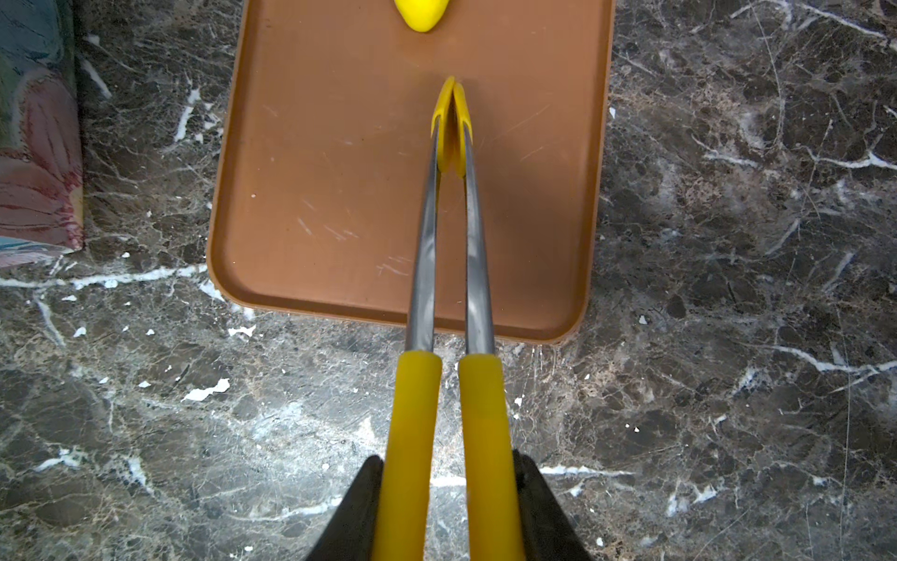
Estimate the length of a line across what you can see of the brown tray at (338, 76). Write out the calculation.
Actual size ≈ 27.7 cm
Edge pixels: (225, 135), (598, 172)
Size in the image = √((598 − 225)² + (172 − 135)²) = 375 px
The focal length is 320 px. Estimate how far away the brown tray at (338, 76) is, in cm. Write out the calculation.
Distance = focal length × actual size ÷ size in the image = 320 × 27.7 ÷ 375 = 23.6 cm
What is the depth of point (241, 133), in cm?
22.6
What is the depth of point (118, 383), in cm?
21.6
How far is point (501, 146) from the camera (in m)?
0.240
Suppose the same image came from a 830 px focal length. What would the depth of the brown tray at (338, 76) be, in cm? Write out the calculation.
Distance = focal length × actual size ÷ size in the image = 830 × 27.7 ÷ 375 = 61.3 cm
